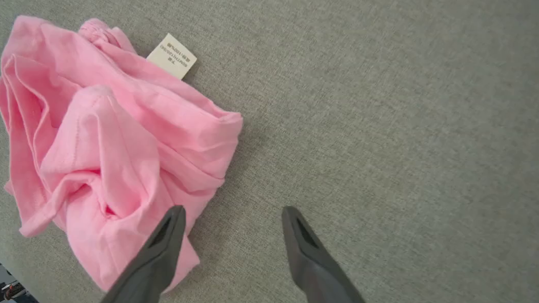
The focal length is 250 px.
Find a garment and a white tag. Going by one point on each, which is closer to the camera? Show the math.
Garment: at (124, 141), depth ≈ 13.4 cm
White tag: at (170, 55), depth ≈ 18.6 cm
Compare the depths: 13.4 < 18.6
Closer: garment
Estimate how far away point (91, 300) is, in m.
0.212
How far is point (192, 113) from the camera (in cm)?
14.9
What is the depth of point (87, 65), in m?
0.163
